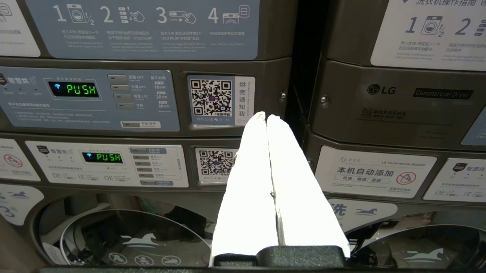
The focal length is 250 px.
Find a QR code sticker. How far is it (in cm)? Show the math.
Pixel: (211, 91)
Edge pixels: (191, 97), (232, 98)
Apparent size = sqrt((232 - 191)^2 + (98 - 97)^2) = 41 px
Actual size: about 6.2 cm
Depth = focal length * actual size / apparent size = 250 * 6.2 / 41 = 37.8 cm
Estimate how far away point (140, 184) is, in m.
0.492
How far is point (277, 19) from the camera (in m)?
0.325
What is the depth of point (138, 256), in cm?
69.8
